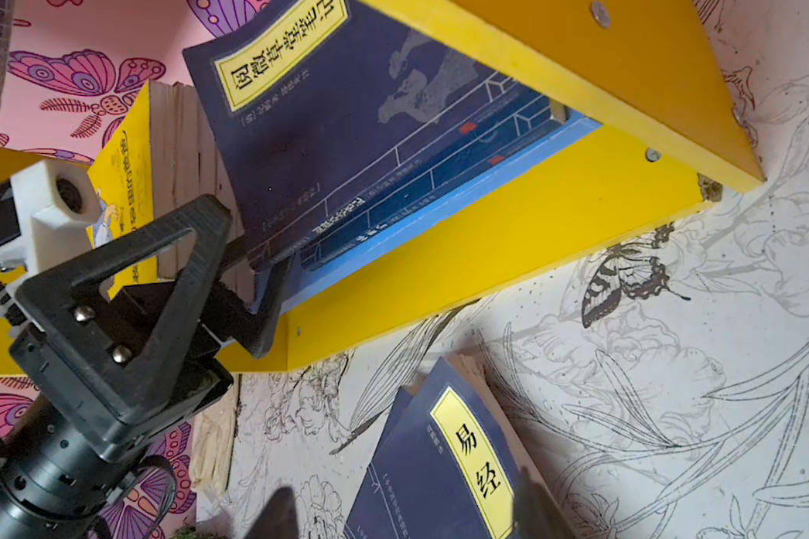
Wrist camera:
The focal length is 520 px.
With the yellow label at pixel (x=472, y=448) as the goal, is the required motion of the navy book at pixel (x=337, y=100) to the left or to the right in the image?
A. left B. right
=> B.
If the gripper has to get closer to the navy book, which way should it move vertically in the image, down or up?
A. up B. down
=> A.
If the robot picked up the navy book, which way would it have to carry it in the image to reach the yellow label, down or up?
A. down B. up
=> A.
